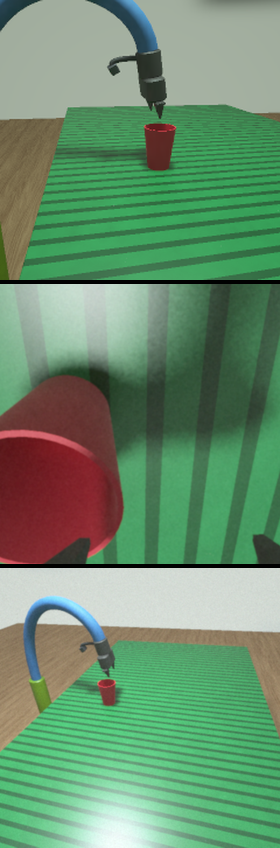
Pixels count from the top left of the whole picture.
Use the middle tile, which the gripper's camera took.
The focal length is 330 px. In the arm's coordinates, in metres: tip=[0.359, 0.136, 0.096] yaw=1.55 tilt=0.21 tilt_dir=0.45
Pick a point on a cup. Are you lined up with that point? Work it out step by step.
Cup: at (36, 477)
Where the gripper would land: (154, 418)
Error right in the picture: about -0.085 m
Error up in the picture: about -0.017 m
Picture right, in the arm's axes = (cos(yaw), sin(yaw)) = (cos(1.55), sin(1.55)) = (0.021, 1.000)
Picture up, in the arm's axes = (-sin(yaw), cos(yaw)) = (-1.000, 0.021)
Move = error right * picture right + error up * picture up = -0.085 * (0.021, 1.000) + (-0.017) * (-1.000, 0.021) = (0.015, -0.085) m
Target = tip + move = (0.359, 0.136) + (0.015, -0.085) = (0.374, 0.051) m
Distance to move = sqrt(0.015^2 + (-0.085)^2) = 0.086 m
Lined up (within 0.02 m)? 0.086 >= 0.02, so no
